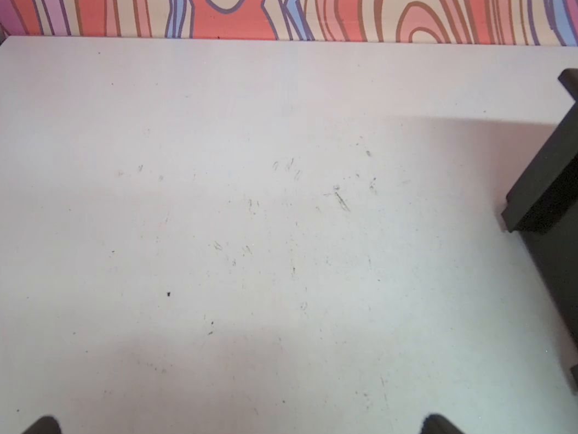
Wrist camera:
Distance from the surface at (91, 13) to the surface at (159, 372)?
[A] 2.107 m [B] 1.183 m [C] 0.373 m [D] 0.664 m

[C]

Assess if the surface at (218, 100) is at a larger distance from the camera than the surface at (91, 13).
[A] No [B] Yes

[A]

Is the surface at (62, 61) further back in the scene than the surface at (28, 311)?
[A] No [B] Yes

[B]

Range to the surface at (159, 372)?
[A] 0.396 m [B] 0.164 m [C] 0.255 m [D] 0.106 m

[B]

From the camera, how far is the surface at (410, 345)?
[A] 0.042 m [B] 0.189 m [C] 0.114 m [D] 0.069 m

[B]

Estimate how far from the lens the surface at (215, 13) is.
[A] 0.804 m [B] 0.391 m [C] 1.653 m [D] 0.190 m

[B]

Please compute the straight-line distance between the surface at (215, 13) and the surface at (410, 345).
[A] 0.358 m [B] 0.188 m [C] 0.680 m [D] 1.292 m

[A]

